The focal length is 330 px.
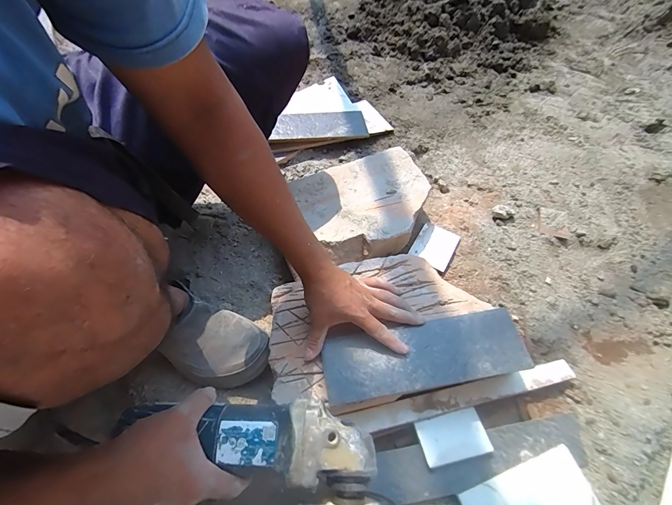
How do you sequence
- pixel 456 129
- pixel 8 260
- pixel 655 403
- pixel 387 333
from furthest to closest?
pixel 456 129
pixel 655 403
pixel 387 333
pixel 8 260

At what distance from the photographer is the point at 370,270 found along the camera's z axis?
521 mm

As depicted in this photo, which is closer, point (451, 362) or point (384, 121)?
point (451, 362)

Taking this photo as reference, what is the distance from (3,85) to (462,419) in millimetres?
556

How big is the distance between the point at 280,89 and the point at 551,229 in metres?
0.564

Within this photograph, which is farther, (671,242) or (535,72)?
(535,72)

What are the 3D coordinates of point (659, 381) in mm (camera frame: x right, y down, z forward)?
(490, 195, 514)

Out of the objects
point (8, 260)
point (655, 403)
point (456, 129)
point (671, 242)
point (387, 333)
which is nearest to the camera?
point (8, 260)

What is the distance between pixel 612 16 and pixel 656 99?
38.9 centimetres

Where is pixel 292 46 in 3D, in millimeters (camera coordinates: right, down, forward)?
(-63, -297, 464)

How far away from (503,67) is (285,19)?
772 mm

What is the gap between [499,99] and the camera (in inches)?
34.14

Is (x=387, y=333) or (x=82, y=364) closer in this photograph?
(x=82, y=364)

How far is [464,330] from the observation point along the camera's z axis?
18.12 inches

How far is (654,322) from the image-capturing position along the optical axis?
56.4cm

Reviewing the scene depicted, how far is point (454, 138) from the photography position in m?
0.800

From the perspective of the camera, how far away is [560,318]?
1.847 feet

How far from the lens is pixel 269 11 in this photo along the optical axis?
0.462 meters

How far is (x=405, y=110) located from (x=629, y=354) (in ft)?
2.268

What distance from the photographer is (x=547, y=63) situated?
96.5 cm

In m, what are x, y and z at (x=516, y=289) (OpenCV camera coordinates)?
(0.316, 0.064, 0.584)

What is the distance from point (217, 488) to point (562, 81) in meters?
1.171

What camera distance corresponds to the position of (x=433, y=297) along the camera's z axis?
49.6cm
